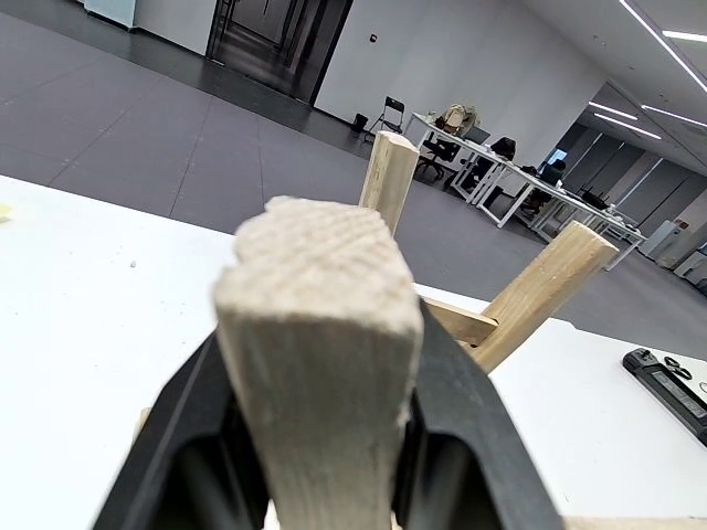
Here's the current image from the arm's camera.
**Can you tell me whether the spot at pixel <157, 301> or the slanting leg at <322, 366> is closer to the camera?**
slanting leg at <322, 366>

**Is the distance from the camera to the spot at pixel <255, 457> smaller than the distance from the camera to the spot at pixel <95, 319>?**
Yes.

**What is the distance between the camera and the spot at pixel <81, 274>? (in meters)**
0.304

